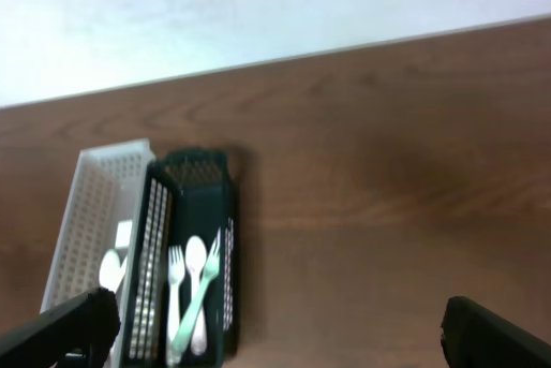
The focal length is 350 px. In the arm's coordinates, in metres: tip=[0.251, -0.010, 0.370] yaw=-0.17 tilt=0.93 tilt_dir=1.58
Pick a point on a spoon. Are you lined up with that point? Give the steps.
Spoon: at (196, 250)
Spot straight below the gripper: (352, 359)
Error right in the image ≈ -0.213 m
Error up in the image ≈ 0.148 m
Image right, in the arm's axes = (cos(yaw), sin(yaw)) = (cos(-0.17), sin(-0.17)) = (0.986, -0.169)
Image up, in the arm's axes = (-sin(yaw), cos(yaw)) = (0.169, 0.986)
Move = error right × image right + error up × image up = -0.213 × (0.986, -0.169) + 0.148 × (0.169, 0.986) = (-0.185, 0.182) m
Goal = tip + move = (0.251, -0.010) + (-0.185, 0.182) = (0.066, 0.172) m
Length of the move = √((-0.185)² + 0.182²) = 0.260 m
Lined up (within 0.02 m)? 0.260 ≥ 0.02, so no
